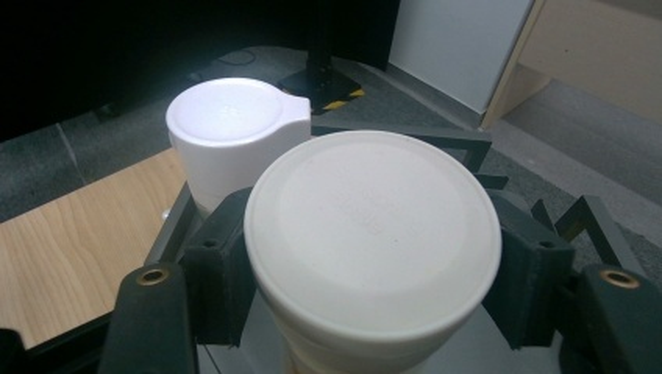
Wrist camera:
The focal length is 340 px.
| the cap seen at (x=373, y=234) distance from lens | 3.0 inches |
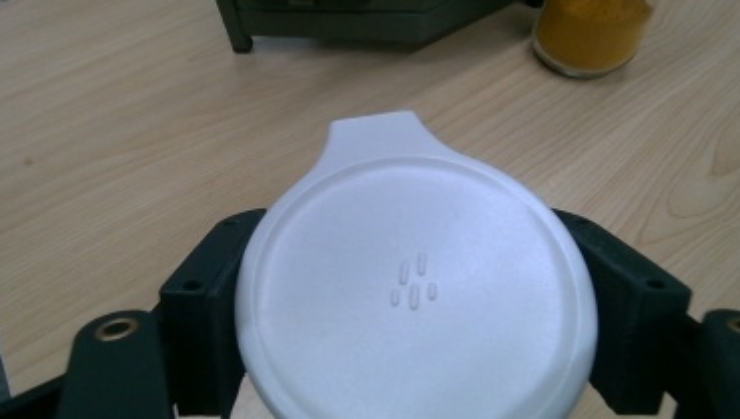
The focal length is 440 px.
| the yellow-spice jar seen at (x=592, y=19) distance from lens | 14.0 inches |
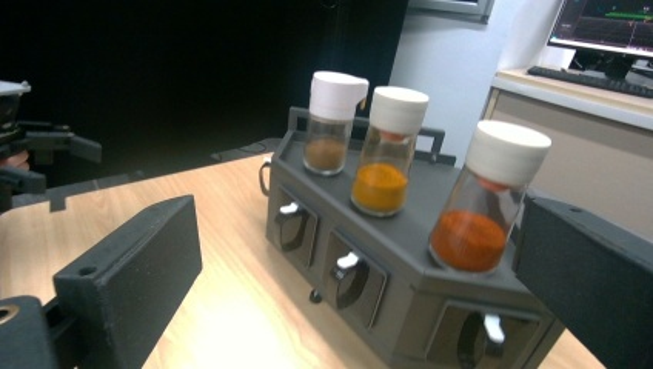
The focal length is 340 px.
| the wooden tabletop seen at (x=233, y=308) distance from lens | 17.2 inches |
